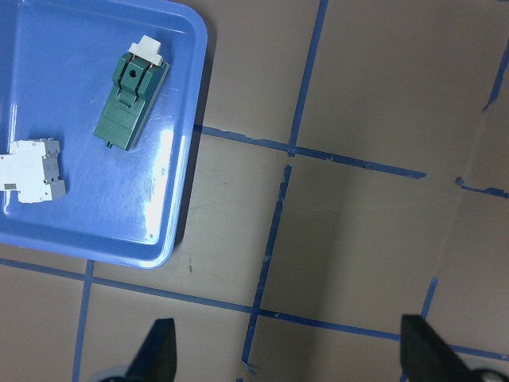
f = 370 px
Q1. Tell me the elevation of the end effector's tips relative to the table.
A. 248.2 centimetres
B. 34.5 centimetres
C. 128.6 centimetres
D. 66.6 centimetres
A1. B.

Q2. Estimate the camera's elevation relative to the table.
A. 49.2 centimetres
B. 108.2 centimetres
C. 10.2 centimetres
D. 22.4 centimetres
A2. A.

